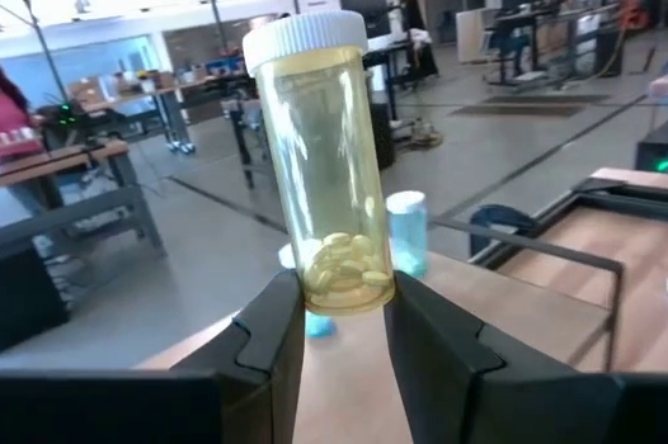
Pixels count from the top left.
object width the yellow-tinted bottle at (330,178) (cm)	2.4
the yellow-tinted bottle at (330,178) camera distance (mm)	94
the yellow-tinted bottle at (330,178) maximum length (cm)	6.7
